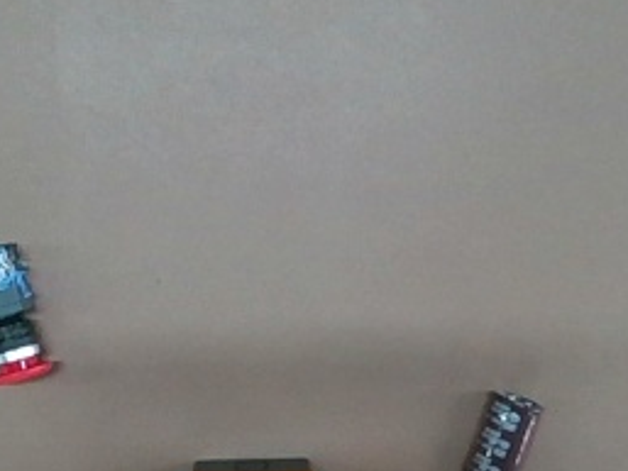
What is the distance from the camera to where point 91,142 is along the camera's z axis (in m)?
0.55

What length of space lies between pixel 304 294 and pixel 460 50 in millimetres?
164

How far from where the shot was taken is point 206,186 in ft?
1.81

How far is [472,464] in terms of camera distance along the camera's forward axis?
558 millimetres

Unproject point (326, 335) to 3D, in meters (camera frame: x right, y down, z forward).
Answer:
(0.007, 0.060, 0.561)

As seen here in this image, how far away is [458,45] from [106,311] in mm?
254

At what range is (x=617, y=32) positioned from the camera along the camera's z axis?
0.56 m

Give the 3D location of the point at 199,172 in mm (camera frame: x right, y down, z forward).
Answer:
(-67, -36, 550)

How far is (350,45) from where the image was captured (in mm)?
549

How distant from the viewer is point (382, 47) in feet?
1.80

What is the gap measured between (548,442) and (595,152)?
0.17 meters

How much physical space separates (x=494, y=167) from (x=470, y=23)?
0.08 meters

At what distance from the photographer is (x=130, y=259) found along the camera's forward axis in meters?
0.55

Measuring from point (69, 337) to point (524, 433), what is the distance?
0.891 ft

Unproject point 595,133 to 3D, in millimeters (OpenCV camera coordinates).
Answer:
(160, -57, 559)

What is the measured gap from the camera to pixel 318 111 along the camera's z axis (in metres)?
0.55

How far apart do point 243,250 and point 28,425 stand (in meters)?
0.17

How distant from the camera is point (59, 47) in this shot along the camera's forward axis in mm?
541
